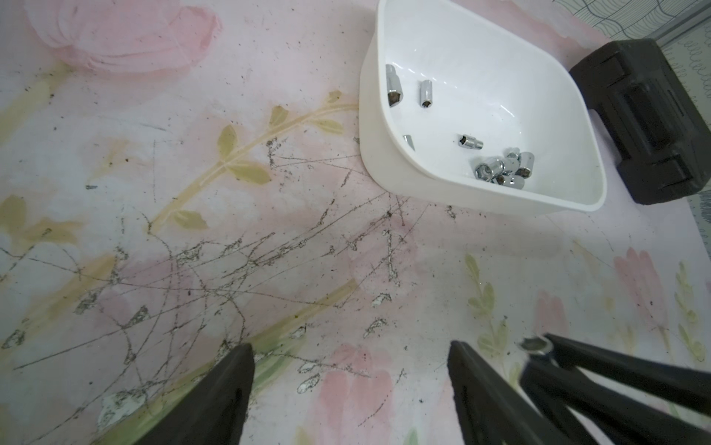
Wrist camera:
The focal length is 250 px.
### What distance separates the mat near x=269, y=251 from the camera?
17.3 centimeters.

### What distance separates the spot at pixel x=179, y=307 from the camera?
14.6 centimeters.

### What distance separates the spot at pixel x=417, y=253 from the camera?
21.7 centimeters.

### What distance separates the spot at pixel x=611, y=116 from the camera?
37.9 centimeters.

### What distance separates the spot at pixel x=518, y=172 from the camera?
28.5 centimeters.

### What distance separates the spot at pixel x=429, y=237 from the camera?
22.6 centimeters.

